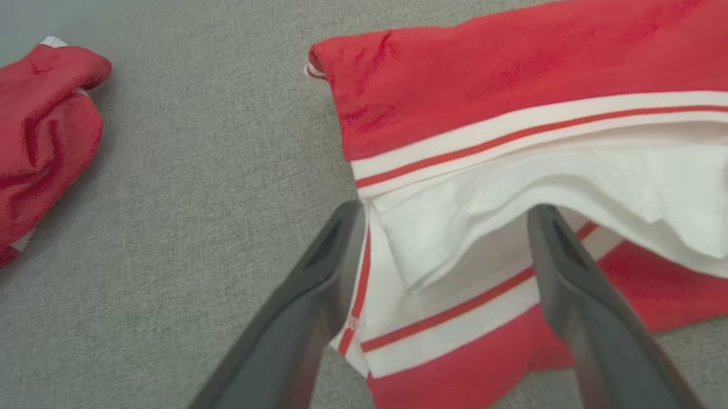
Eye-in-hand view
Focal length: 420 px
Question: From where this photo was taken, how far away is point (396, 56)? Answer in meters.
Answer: 0.167

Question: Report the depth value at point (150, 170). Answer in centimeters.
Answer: 24.3

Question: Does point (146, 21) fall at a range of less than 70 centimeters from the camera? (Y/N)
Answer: Y

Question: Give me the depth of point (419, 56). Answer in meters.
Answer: 0.166

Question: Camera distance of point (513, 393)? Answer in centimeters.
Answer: 14.3

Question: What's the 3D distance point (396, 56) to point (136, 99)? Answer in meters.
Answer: 0.192

